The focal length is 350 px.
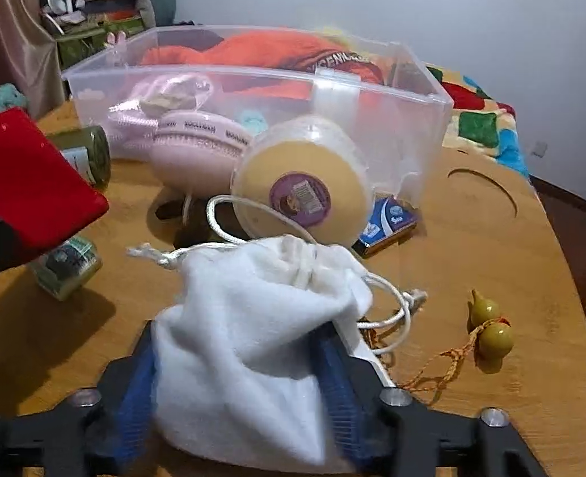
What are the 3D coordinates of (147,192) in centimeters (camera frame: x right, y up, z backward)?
(-9.4, 3.1, -21.3)

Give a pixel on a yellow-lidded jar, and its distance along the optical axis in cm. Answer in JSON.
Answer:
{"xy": [305, 185], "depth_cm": 15.6}

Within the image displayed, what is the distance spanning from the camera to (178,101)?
7.79 inches

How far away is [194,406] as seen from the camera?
9.1cm

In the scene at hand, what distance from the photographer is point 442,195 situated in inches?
9.88

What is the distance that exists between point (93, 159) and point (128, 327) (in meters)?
0.118

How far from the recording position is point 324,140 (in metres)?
0.143

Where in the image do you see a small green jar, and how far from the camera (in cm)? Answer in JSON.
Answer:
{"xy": [67, 267], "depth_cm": 14.9}

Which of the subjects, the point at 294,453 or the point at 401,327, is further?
the point at 401,327

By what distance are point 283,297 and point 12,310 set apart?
14.6 cm

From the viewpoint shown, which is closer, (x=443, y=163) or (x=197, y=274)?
(x=197, y=274)

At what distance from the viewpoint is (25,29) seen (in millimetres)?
1196

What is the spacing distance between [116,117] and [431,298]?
229 mm

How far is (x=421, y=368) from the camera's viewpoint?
146 millimetres

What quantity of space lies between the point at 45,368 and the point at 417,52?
74.80 inches

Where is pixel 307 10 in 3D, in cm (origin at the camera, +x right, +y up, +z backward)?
(12.1, 115.6, -152.1)

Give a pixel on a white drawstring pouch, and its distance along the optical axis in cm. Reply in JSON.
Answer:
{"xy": [260, 350], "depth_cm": 9.5}

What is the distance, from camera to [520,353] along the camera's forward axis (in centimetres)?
15.6

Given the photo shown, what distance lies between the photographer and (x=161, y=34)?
0.303m

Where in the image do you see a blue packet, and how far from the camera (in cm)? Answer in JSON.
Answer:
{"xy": [390, 219], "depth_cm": 20.4}

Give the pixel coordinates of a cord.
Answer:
(458, 355)

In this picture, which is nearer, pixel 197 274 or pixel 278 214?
pixel 197 274

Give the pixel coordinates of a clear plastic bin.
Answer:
(260, 94)
